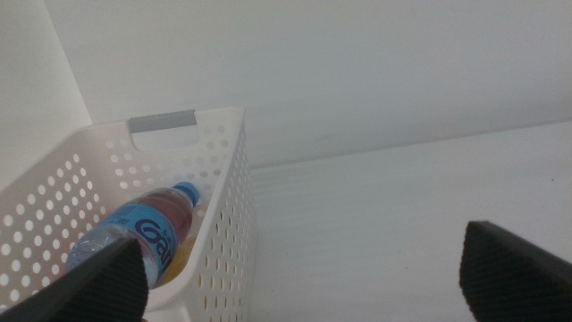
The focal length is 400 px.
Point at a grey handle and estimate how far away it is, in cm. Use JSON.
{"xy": [163, 121], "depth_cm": 42.7}
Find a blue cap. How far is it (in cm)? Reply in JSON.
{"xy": [188, 191], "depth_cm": 43.4}
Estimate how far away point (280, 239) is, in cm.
43.3
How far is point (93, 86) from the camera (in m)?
0.58
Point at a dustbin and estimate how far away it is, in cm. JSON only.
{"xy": [223, 179], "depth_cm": 27.1}
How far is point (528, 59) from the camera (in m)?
0.56
